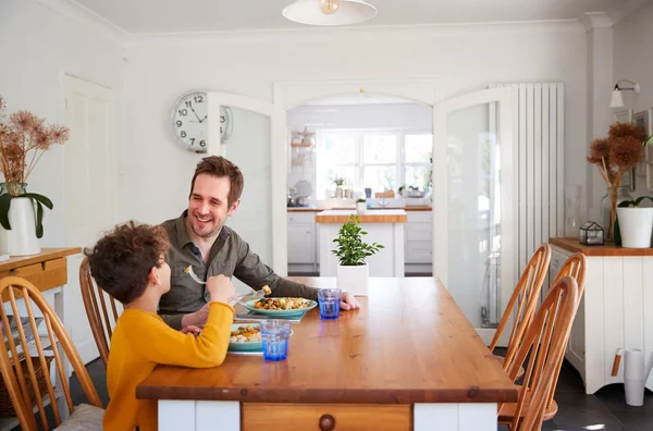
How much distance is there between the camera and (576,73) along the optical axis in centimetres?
494

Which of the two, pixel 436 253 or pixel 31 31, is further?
pixel 436 253

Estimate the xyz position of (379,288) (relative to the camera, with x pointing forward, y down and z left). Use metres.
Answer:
(2.76, 0.31, -0.22)

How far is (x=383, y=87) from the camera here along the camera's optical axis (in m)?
5.08

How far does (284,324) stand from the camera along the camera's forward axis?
165cm

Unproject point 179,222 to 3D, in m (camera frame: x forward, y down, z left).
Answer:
(2.35, 0.03, 0.53)

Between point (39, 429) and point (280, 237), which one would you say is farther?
point (280, 237)

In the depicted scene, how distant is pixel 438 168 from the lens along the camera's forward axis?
503cm

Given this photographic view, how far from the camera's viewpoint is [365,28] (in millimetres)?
5004

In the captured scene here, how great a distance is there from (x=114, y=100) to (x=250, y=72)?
1088 mm

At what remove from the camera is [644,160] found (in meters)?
4.13

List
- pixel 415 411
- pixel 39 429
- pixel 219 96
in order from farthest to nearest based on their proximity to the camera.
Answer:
pixel 219 96 → pixel 39 429 → pixel 415 411

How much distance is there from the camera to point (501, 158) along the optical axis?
194 inches

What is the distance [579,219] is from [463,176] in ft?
2.98

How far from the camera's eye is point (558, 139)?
4.91 m

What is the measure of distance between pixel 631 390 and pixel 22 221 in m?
3.34

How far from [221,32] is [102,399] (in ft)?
9.41

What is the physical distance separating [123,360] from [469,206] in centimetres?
386

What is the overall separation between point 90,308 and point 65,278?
139cm

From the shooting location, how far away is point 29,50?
154 inches

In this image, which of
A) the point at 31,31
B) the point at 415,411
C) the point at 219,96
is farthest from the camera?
the point at 219,96

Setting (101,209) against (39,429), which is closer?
(39,429)

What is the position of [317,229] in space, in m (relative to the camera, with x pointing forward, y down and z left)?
(9.08, 0.19, 0.13)
